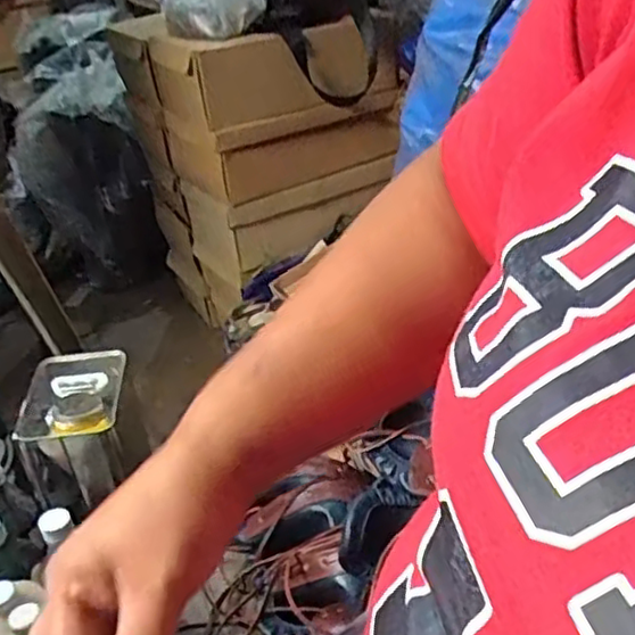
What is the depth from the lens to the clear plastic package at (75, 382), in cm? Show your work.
Edges: (16, 438), (125, 354)
Physical size across the line of sight ≈ 16.3 cm
Size in pixels = √((125 − 16)² + (438 − 354)²) = 138 px
Focal length ≈ 740 px
Distance = focal length × physical size ÷ size in pixels = 740 × 16.3 ÷ 138 = 87.4 cm
